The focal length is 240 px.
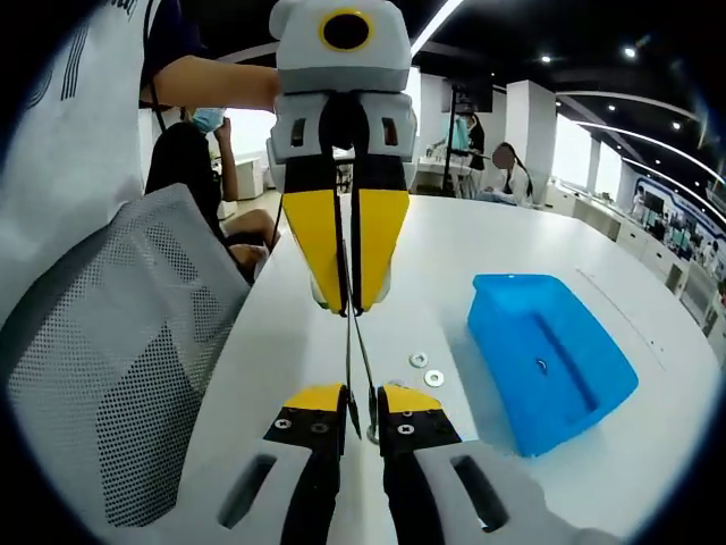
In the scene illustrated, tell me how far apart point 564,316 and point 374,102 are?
0.870ft

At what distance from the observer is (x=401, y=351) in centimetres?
19.9

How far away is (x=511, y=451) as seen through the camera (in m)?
0.112

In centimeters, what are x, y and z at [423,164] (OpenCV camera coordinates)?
(55.2, -107.1, 203.7)

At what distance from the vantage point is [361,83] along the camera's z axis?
0.346 ft

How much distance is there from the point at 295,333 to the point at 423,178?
2422 millimetres

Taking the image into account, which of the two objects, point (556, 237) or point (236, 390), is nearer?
point (236, 390)

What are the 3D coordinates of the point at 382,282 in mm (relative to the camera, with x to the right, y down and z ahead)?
(6, 2, 86)

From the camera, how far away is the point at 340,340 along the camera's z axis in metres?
0.210

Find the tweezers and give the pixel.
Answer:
(348, 363)

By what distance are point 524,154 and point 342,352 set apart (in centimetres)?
433.7

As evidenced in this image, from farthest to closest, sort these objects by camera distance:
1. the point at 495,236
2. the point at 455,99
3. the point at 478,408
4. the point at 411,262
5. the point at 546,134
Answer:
the point at 546,134, the point at 455,99, the point at 495,236, the point at 411,262, the point at 478,408

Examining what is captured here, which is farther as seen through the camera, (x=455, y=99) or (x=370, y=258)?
(x=455, y=99)

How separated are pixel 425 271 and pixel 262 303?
0.209m

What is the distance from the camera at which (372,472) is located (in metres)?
0.111

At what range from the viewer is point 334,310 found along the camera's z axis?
83 millimetres

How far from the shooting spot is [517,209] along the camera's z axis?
686 mm

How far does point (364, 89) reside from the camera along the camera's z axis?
0.360 ft
